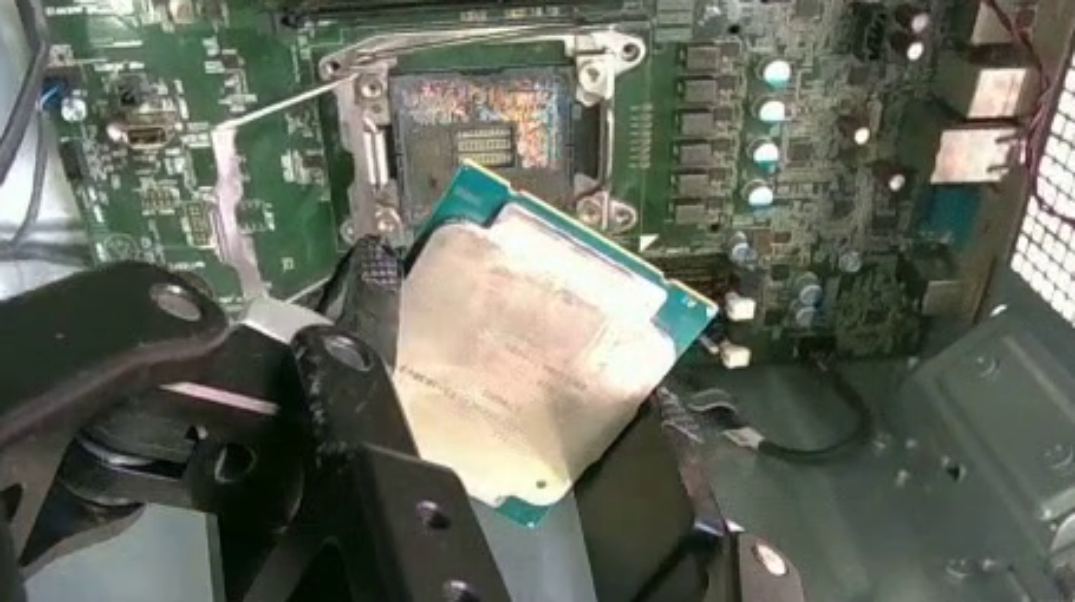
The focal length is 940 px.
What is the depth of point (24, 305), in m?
0.089
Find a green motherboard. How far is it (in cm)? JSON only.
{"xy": [743, 62], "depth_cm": 29.3}
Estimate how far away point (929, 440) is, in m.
0.293
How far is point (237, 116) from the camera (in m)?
0.307
